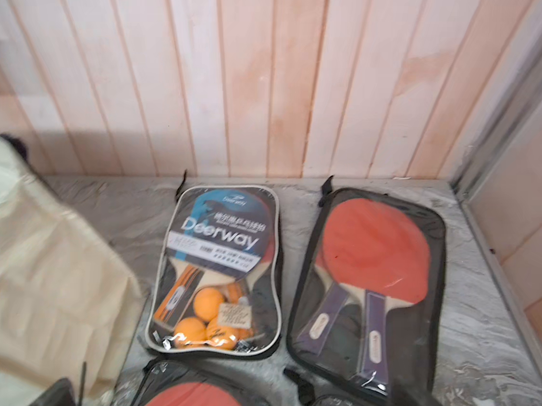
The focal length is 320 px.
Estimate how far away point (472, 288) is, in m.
0.443
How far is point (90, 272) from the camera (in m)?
0.334
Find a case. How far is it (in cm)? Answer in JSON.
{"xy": [217, 296], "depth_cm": 42.0}
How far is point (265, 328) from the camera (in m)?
0.395
